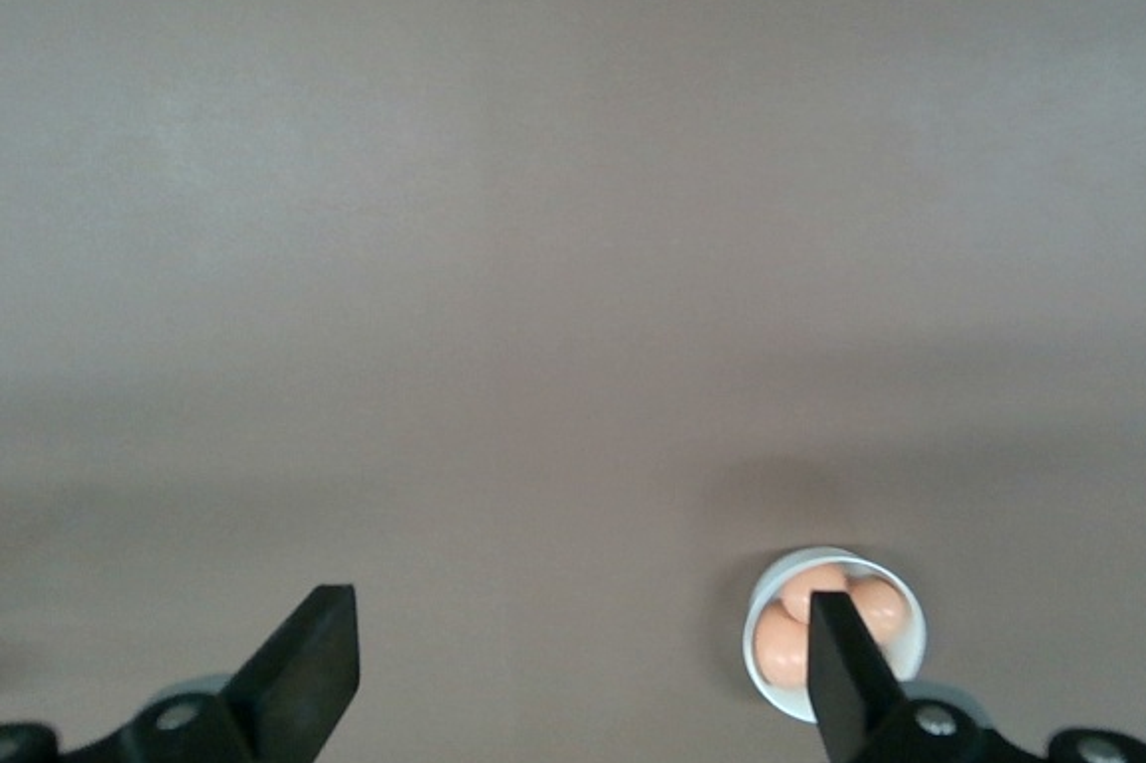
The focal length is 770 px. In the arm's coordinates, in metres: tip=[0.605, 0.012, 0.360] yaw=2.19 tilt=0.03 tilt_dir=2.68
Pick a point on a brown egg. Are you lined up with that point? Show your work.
Brown egg: at (779, 636)
Where the gripper would land: (605, 360)
Gap right in the image: about 0.113 m
Gap up in the image: about -0.181 m
Image right, in the arm's axes = (cos(yaw), sin(yaw)) = (cos(2.19), sin(2.19)) = (-0.580, 0.814)
Image up, in the arm's axes = (-sin(yaw), cos(yaw)) = (-0.814, -0.580)
Move = gap right * image right + gap up * image up = 0.113 * (-0.580, 0.814) + (-0.181) * (-0.814, -0.580) = (0.082, 0.197) m
New position = tip + move = (0.605, 0.012) + (0.082, 0.197) = (0.687, 0.209) m
Length of the move = sqrt(0.082^2 + 0.197^2) = 0.213 m
Lined up (within 0.02 m)? 0.213 >= 0.02, so no
